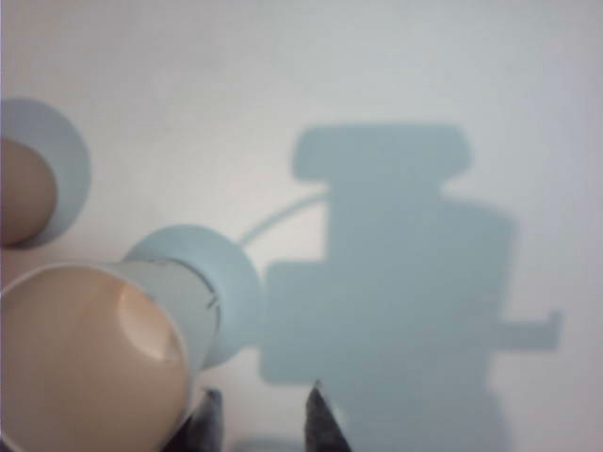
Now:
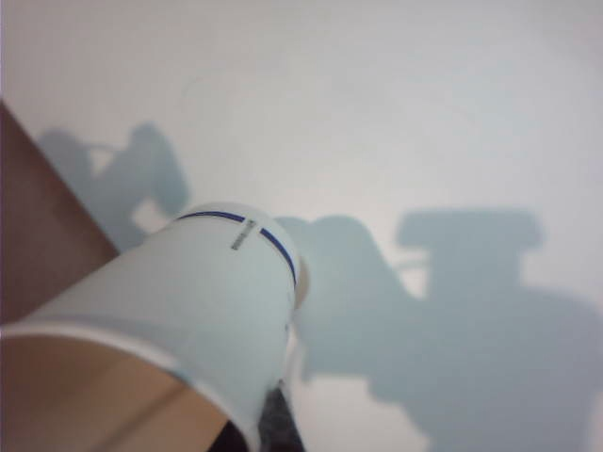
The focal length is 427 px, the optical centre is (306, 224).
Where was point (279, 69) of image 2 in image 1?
out of view
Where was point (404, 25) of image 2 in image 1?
out of view
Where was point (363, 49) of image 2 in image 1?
out of view
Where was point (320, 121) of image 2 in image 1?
out of view
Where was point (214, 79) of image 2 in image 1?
out of view
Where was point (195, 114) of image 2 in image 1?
out of view
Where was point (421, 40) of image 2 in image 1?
out of view
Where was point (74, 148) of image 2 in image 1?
out of view
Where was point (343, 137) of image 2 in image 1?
out of view
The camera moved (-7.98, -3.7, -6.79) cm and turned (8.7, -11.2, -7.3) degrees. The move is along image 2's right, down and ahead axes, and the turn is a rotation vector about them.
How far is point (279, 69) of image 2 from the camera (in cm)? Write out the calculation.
In image 1: out of view, so can't triangulate
Estimated depth ≈ 34.0 cm
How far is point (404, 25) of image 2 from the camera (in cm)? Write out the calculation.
In image 1: out of view, so can't triangulate
Estimated depth ≈ 31.9 cm
